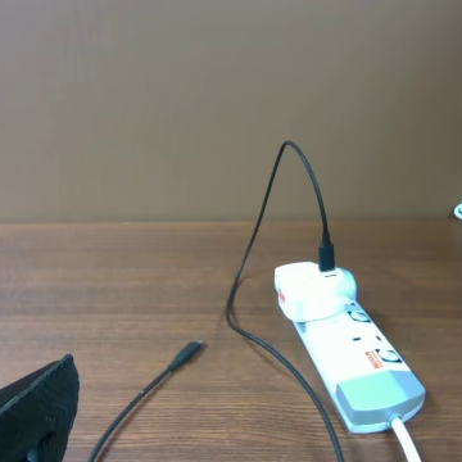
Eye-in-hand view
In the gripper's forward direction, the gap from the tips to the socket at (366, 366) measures 17.6 centimetres.
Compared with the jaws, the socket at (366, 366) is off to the right.
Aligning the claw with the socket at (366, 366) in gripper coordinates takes 6.7 centimetres right and 15.7 centimetres down.
